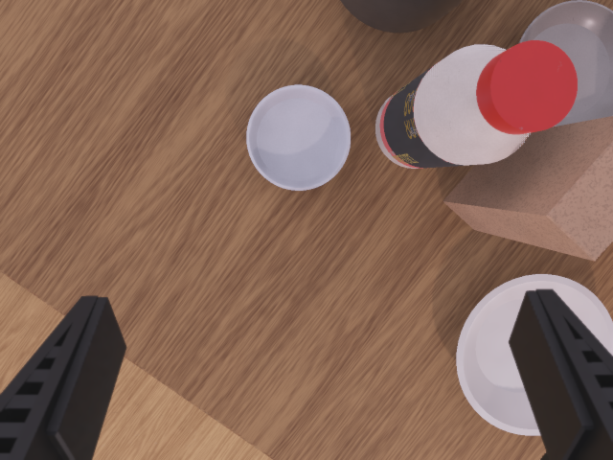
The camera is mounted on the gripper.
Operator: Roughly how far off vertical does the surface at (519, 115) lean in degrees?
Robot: 90
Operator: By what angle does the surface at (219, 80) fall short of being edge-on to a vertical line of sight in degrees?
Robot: 90
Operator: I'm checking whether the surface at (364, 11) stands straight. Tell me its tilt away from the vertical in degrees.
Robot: 2
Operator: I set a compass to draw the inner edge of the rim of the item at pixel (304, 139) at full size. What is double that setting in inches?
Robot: 2.2
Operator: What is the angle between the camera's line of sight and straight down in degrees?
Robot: 6
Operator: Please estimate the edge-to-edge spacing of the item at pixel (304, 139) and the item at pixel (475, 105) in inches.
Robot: 0.7
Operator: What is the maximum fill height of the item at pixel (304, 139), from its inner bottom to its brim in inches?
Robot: 0.6
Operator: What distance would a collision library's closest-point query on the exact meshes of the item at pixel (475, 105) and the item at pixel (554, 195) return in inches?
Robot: 0.7
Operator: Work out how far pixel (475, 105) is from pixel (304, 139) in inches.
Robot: 5.6
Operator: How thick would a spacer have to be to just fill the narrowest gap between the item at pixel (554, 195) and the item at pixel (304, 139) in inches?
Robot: 2.7
